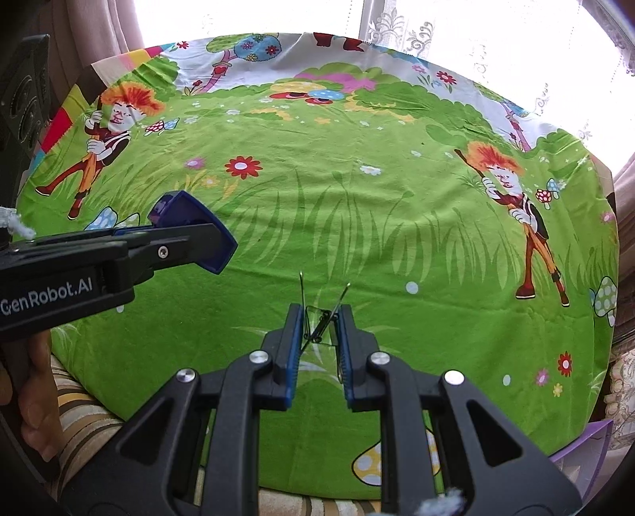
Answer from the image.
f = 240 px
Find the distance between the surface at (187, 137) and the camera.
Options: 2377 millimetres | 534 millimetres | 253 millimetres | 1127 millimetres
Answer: 253 millimetres
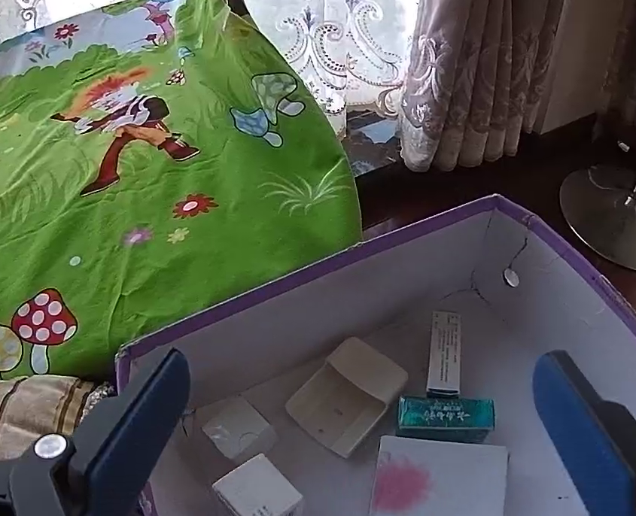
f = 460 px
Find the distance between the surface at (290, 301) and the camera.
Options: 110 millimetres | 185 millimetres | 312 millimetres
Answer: 312 millimetres
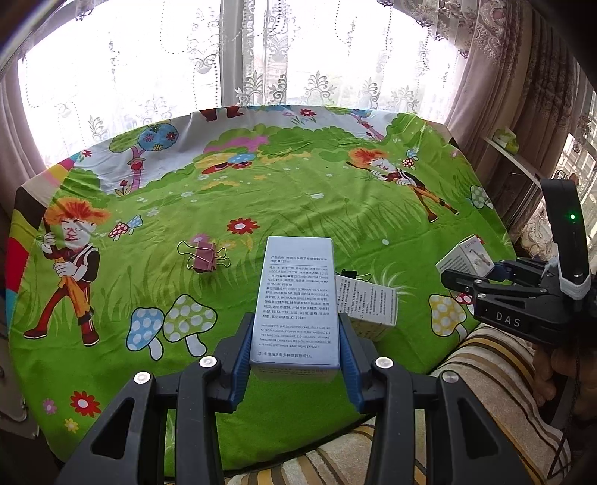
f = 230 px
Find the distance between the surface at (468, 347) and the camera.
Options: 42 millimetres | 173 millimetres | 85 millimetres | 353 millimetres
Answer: 173 millimetres
